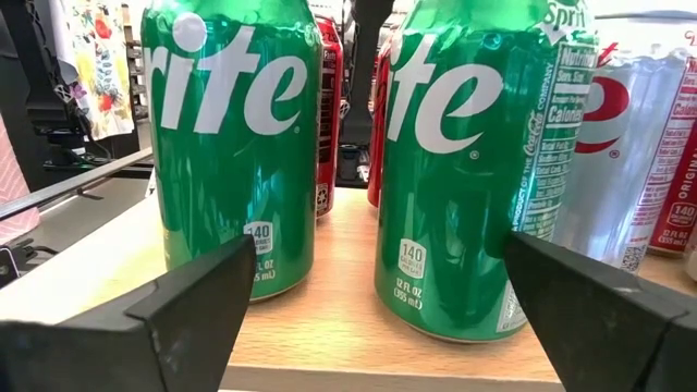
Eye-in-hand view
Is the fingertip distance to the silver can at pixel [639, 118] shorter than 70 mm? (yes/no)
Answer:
No
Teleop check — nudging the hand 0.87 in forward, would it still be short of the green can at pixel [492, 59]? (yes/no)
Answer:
No
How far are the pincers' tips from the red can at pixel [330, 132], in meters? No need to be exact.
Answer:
0.10
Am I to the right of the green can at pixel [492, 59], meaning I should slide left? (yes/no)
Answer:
No
